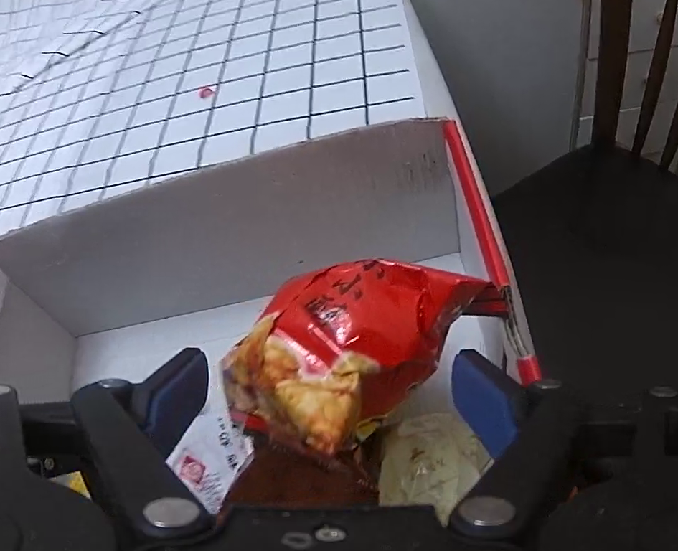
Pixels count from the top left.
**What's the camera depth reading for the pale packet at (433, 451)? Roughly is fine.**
I'd say 22 cm.

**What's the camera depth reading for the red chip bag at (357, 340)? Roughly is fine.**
I'd say 16 cm.

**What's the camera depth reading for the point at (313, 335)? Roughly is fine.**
I'd say 16 cm.

